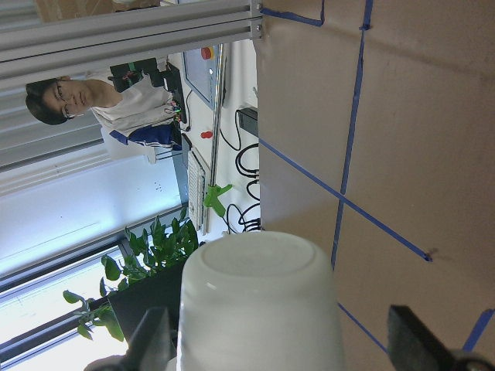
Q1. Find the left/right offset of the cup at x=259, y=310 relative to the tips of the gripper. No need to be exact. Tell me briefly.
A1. For the cup at x=259, y=310: 8 mm left.

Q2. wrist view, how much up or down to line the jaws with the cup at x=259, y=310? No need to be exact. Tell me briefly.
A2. About 24 mm up.

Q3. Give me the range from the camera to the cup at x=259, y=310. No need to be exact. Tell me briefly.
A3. 113 mm or so.

